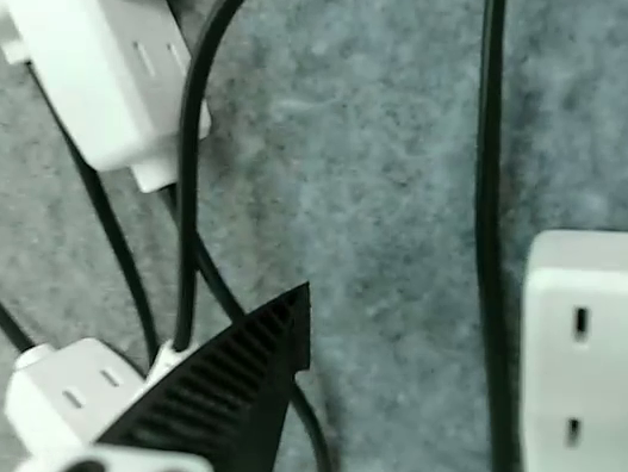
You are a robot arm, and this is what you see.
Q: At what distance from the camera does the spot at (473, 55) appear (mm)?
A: 99
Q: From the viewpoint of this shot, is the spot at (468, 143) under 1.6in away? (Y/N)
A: N.
